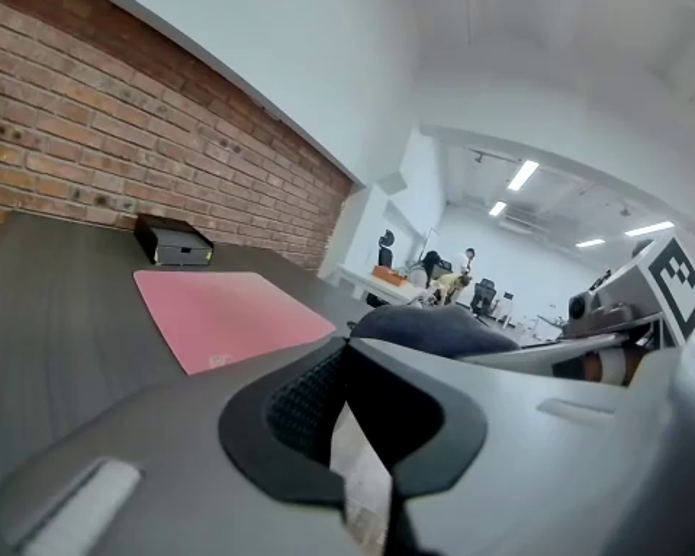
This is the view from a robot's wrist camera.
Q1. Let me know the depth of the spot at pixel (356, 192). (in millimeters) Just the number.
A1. 1715

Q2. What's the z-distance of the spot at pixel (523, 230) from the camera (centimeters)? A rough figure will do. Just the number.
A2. 428

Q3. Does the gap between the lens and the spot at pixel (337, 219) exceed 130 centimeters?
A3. Yes

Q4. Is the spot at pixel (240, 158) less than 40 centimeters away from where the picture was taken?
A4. No

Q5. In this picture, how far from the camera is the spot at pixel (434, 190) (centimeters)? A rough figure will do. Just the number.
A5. 355

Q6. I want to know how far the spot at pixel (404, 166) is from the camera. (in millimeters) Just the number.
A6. 1604

